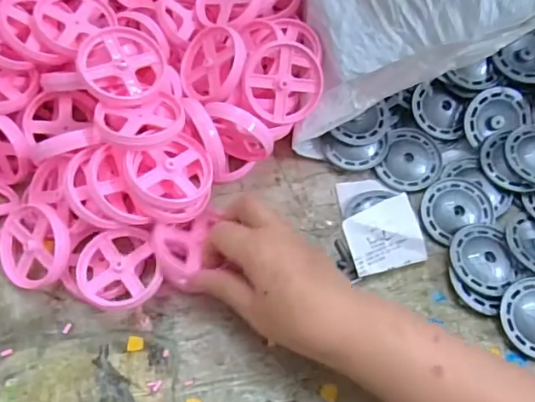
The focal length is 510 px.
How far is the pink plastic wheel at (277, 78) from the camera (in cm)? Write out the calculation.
Opposite edges: (282, 40), (282, 125)
Physical size ~ 6.8 cm
Size in the image = 125 - 40 = 85 px
Depth = focal length * physical size / size in the image = 510 * 6.8 / 85 = 40.8 cm
